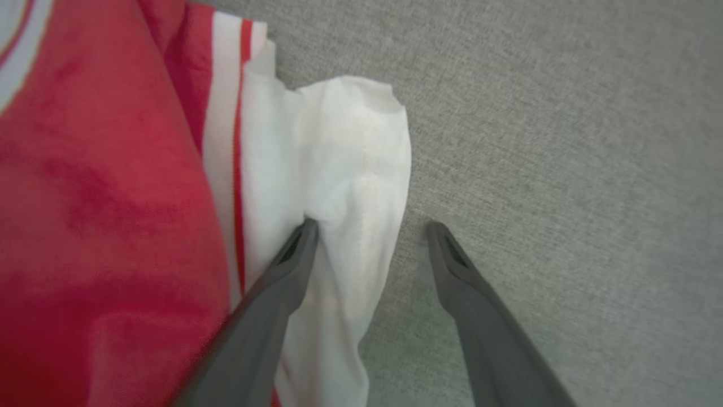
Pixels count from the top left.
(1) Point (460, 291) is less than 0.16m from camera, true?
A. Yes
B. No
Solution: A. Yes
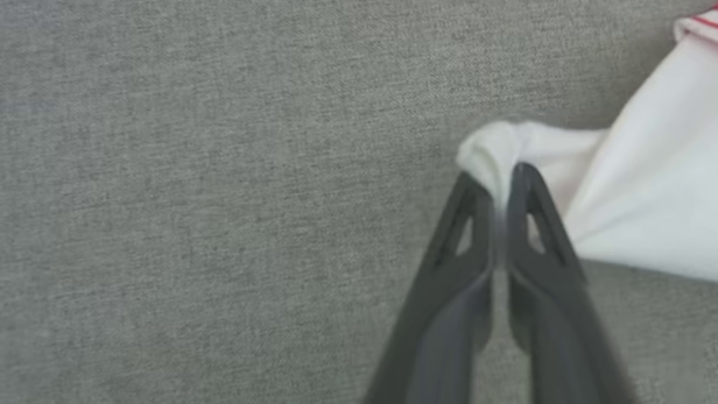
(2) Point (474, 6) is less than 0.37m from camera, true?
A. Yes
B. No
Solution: A. Yes
